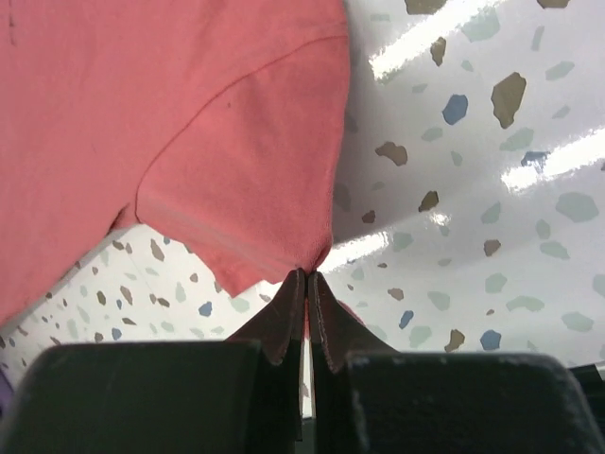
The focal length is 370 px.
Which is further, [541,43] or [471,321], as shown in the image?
[471,321]

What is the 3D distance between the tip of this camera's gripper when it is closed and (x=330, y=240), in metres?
0.038

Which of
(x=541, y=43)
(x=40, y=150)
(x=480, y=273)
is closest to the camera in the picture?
(x=541, y=43)

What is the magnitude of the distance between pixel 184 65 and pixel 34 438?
0.260m

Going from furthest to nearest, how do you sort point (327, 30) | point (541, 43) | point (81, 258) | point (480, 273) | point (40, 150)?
point (81, 258), point (40, 150), point (480, 273), point (327, 30), point (541, 43)

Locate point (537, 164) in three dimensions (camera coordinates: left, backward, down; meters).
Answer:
(-0.120, -0.194, -0.036)

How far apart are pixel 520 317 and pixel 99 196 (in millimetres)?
337

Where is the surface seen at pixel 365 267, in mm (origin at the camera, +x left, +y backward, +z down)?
(-37, -253, 23)

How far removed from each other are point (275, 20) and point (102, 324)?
1.140ft

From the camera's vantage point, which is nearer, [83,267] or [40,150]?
[40,150]

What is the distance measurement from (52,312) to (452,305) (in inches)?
16.87

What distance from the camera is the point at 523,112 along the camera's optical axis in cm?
18.9

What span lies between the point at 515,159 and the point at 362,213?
0.300 ft

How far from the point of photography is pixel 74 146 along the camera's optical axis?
31.7 cm

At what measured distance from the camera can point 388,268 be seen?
24.7 centimetres

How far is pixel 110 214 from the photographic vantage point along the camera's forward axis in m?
0.321

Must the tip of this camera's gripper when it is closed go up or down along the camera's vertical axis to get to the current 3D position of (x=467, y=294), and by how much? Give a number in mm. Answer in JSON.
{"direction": "down", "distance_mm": 21}

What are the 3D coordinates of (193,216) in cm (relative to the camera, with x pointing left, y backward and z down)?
(8.0, -25.3, -1.1)

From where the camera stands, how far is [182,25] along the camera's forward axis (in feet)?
0.780

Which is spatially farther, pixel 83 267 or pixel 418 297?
pixel 83 267

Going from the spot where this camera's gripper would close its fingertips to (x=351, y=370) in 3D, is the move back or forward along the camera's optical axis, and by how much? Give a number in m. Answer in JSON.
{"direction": "back", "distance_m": 0.116}

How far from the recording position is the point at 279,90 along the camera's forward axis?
8.56 inches

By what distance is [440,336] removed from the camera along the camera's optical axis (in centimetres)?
24.9

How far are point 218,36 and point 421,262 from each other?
0.191 metres

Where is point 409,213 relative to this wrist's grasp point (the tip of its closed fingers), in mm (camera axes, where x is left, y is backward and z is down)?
(-63, -80, -30)

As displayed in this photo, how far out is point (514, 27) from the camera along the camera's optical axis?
0.586ft

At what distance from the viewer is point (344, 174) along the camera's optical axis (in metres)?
0.236
